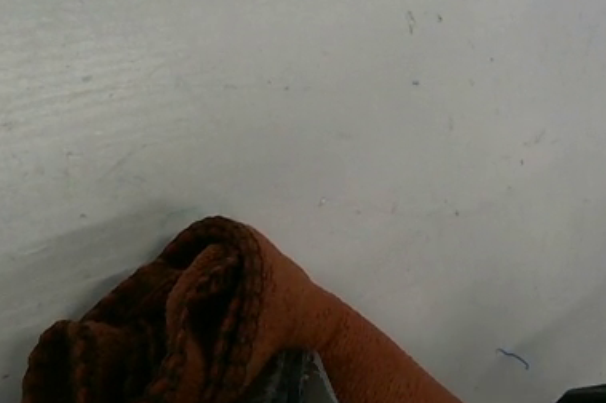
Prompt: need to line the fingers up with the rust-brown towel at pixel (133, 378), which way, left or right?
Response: Left.

